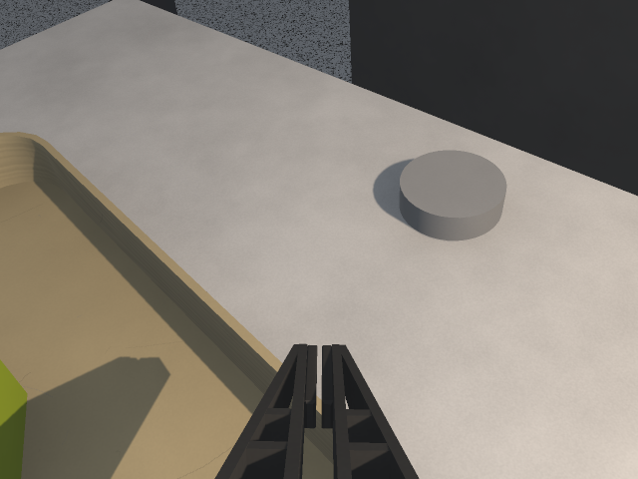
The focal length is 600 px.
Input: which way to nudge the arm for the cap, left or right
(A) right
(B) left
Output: (A) right
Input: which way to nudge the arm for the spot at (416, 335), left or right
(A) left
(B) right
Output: (B) right
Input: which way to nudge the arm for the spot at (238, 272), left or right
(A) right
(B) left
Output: (B) left
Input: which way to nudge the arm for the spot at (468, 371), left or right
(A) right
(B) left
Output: (A) right
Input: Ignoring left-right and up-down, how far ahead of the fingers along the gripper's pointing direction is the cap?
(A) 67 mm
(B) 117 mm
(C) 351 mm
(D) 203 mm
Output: (B) 117 mm
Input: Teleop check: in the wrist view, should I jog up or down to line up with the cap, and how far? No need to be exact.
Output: up: 11 mm
